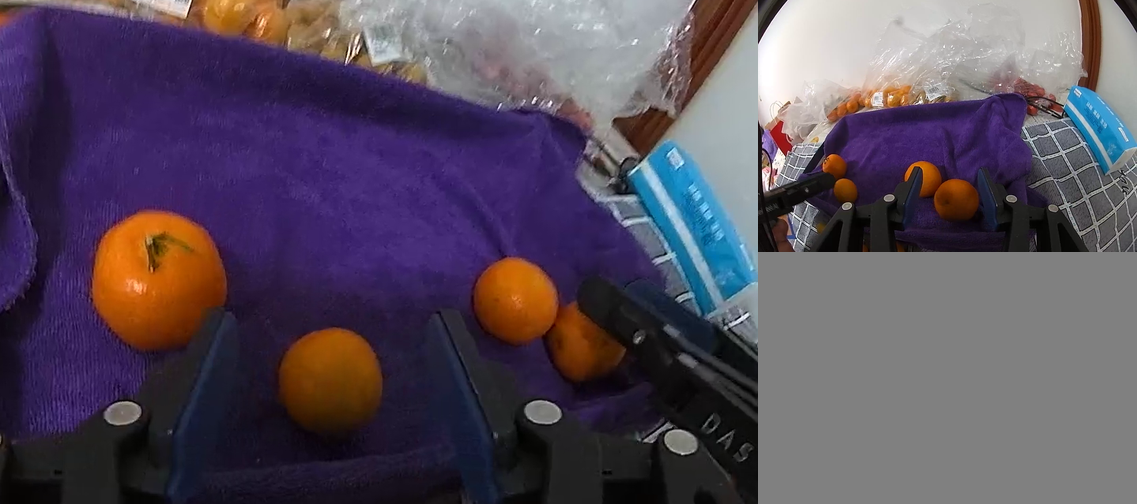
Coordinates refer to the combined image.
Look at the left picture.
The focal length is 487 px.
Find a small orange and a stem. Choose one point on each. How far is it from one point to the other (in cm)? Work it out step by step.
Small orange: at (330, 379), depth ≈ 13.4 cm
Stem: at (157, 247), depth ≈ 13.0 cm
Gap in the image plane ≈ 6.2 cm
Depth gap = 13.4 - 13.0 = 0.4 cm
Distance = sqrt(gap in the image plane^2 + depth gap^2) = sqrt(6.2^2 + 0.4^2) = 6.2 cm
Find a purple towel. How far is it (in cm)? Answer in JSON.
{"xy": [309, 153], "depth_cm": 24.7}
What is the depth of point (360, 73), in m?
0.27
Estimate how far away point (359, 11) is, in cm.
31.5
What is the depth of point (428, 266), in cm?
22.5
